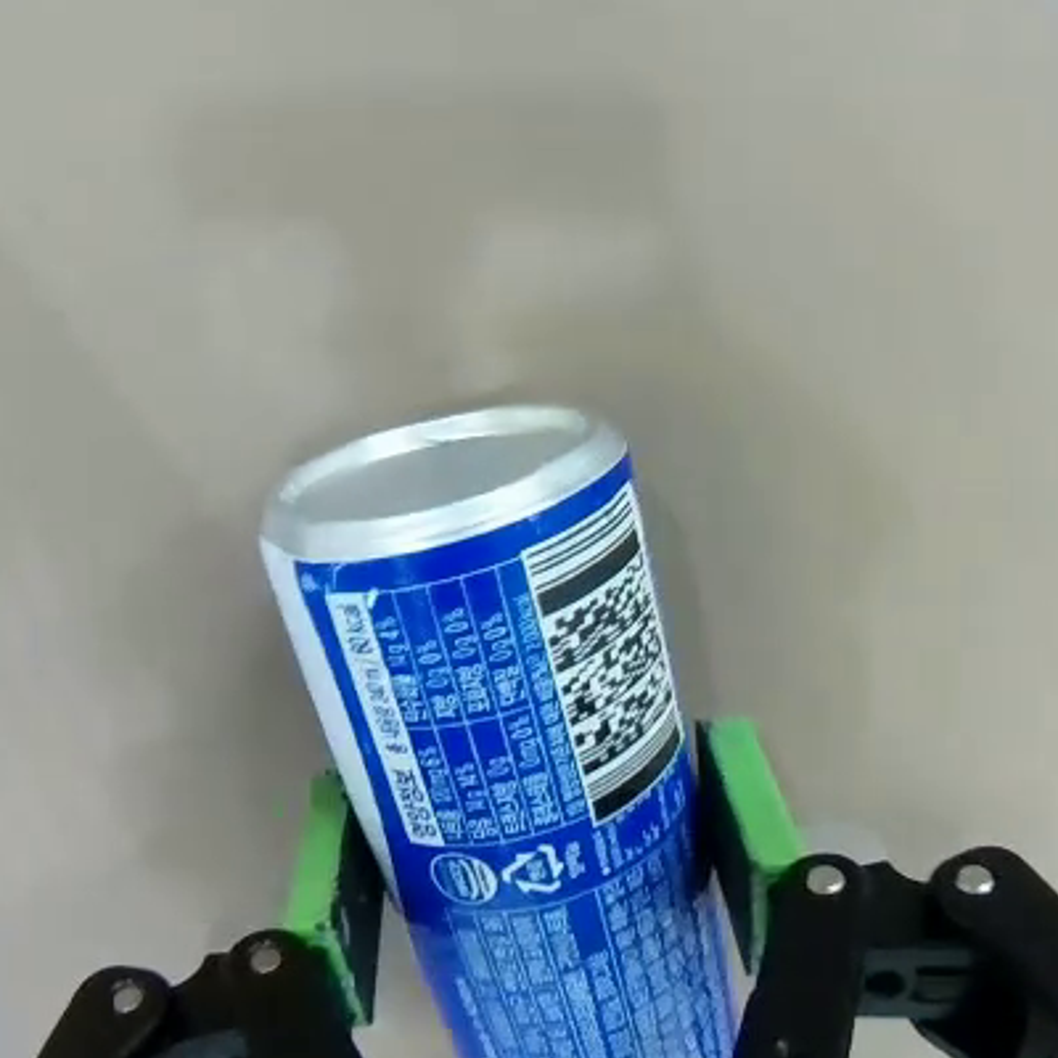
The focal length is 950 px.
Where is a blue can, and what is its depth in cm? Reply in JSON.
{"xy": [495, 747], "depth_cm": 11.0}
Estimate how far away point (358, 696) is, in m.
0.113
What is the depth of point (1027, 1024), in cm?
8.0
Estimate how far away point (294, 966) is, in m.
0.096
